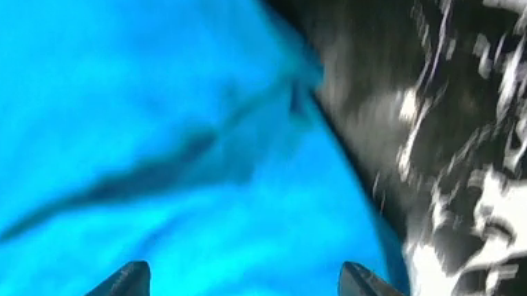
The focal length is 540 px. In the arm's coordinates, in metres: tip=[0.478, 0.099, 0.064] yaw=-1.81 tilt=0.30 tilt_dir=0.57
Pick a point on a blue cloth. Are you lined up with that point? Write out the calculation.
Blue cloth: at (55, 88)
Going straight down, the gripper lands at: (274, 173)
Offset right in the image: about -0.075 m
Offset up in the image: about 0.026 m
Image right, in the arm's axes = (cos(yaw), sin(yaw)) = (cos(-1.81), sin(-1.81)) = (-0.237, -0.972)
Image up, in the arm's axes = (-sin(yaw), cos(yaw)) = (0.972, -0.237)
Move = offset right * image right + offset up * image up = -0.075 * (-0.237, -0.972) + 0.026 * (0.972, -0.237) = (0.043, 0.067) m
New position = tip + move = (0.478, 0.099) + (0.043, 0.067) = (0.521, 0.166) m
Distance to move = sqrt(0.043^2 + 0.067^2) = 0.080 m
Lined up (within 0.02 m)? 0.080 >= 0.02, so no
